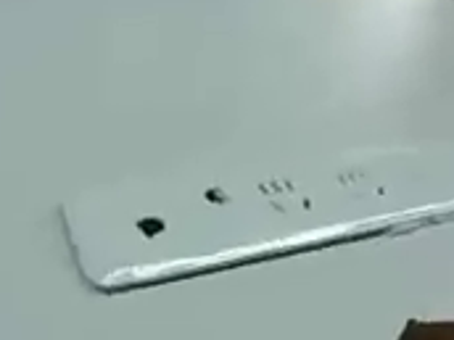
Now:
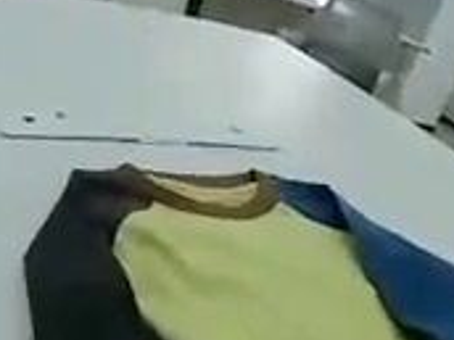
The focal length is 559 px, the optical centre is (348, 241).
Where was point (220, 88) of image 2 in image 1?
[428, 72]
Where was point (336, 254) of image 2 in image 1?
out of view
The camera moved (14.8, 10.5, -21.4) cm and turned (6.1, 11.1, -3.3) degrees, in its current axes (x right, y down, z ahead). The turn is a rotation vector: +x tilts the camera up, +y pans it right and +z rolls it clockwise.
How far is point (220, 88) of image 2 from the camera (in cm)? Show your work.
In image 1: (428, 72)
Lens distortion: too large to triangulate
Depth by eye ≈ 68.3 cm
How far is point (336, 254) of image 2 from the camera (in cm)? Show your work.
In image 1: out of view, so can't triangulate
Depth by eye ≈ 42.0 cm
